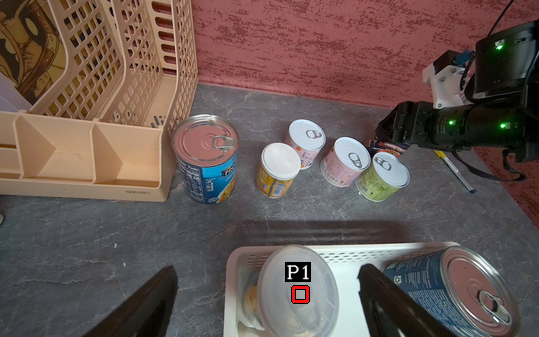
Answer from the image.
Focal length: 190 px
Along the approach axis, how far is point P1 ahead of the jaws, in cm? 2.6 centimeters
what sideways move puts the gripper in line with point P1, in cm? 2.6 centimeters right
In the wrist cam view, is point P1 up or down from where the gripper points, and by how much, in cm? 6.0 centimeters down
